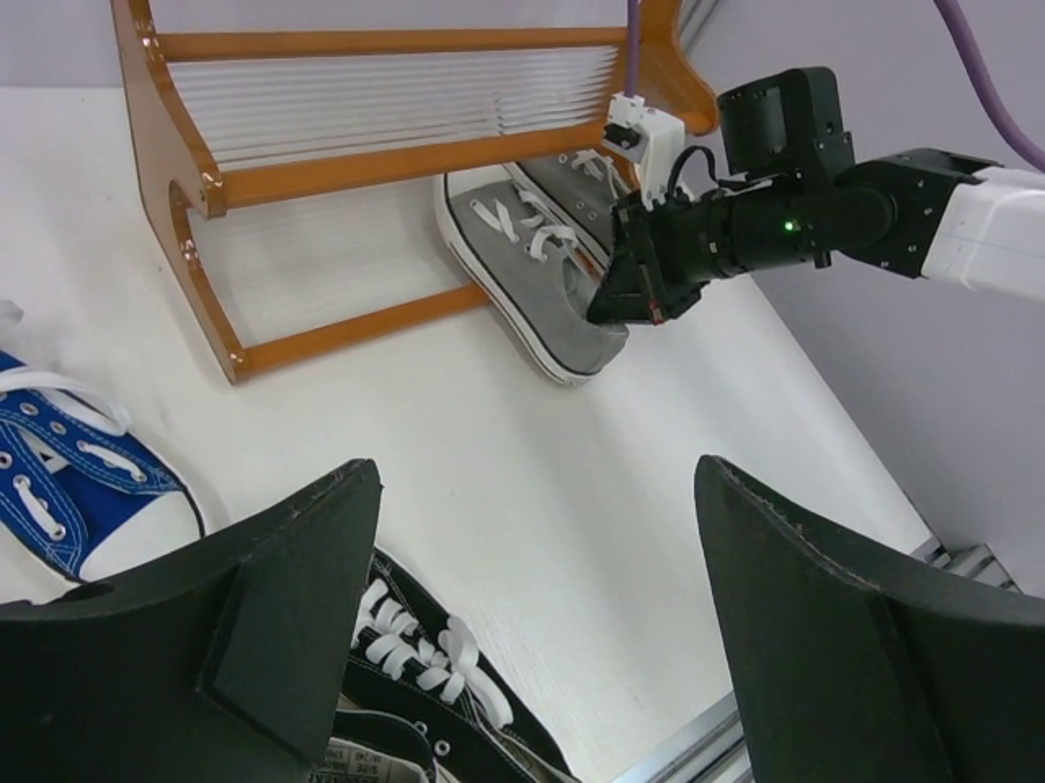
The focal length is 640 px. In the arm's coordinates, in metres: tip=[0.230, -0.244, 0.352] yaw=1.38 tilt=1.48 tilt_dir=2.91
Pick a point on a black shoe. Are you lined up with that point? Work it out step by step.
Black shoe: pixel (418, 667)
Where the gripper would land, going straight down: (340, 694)
Error right in the picture ≈ 0.033 m
Error up in the picture ≈ 0.006 m
Picture right, in the arm's axes = (cos(yaw), sin(yaw)) = (cos(1.38), sin(1.38)) = (0.190, 0.982)
Picture up, in the arm's axes = (-sin(yaw), cos(yaw)) = (-0.982, 0.190)
Move = error right * picture right + error up * picture up = 0.033 * (0.190, 0.982) + 0.006 * (-0.982, 0.190) = (0.000, 0.034) m
Target = tip + move = (0.230, -0.244) + (0.000, 0.034) = (0.230, -0.210) m
Distance to move = sqrt(0.000^2 + 0.034^2) = 0.034 m
Lined up (within 0.02 m)? 0.034 >= 0.02, so no
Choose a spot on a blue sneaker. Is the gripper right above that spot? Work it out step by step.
Blue sneaker: pixel (92, 506)
Where the gripper would land, going straight down: (340, 694)
Error right in the picture ≈ -0.163 m
Error up in the picture ≈ 0.083 m
Picture right, in the arm's axes = (cos(yaw), sin(yaw)) = (cos(1.38), sin(1.38)) = (0.190, 0.982)
Picture up, in the arm's axes = (-sin(yaw), cos(yaw)) = (-0.982, 0.190)
Move = error right * picture right + error up * picture up = -0.163 * (0.190, 0.982) + 0.083 * (-0.982, 0.190) = (-0.112, -0.144) m
Target = tip + move = (0.230, -0.244) + (-0.112, -0.144) = (0.118, -0.388) m
Distance to move = sqrt((-0.112)^2 + (-0.144)^2) = 0.182 m
Lined up (within 0.02 m)? 0.182 >= 0.02, so no
